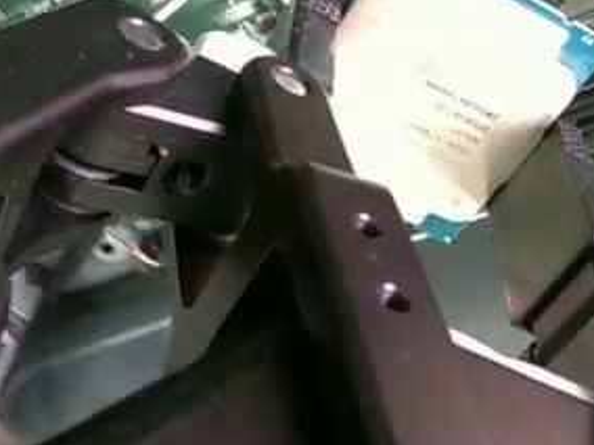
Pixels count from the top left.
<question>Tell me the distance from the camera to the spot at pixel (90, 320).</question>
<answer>35.1 cm.</answer>
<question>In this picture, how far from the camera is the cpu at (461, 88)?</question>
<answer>14.1 cm.</answer>
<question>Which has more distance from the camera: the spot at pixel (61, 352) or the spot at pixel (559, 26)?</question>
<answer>The spot at pixel (61, 352).</answer>
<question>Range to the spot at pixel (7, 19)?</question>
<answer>25.6 cm.</answer>
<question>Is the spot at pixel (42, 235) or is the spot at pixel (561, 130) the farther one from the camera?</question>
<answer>The spot at pixel (561, 130).</answer>
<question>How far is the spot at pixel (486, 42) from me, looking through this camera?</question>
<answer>13.7 cm.</answer>
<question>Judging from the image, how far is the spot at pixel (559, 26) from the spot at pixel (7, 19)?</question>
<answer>18.1 cm.</answer>
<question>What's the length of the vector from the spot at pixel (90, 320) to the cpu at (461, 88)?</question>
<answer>24.6 cm.</answer>
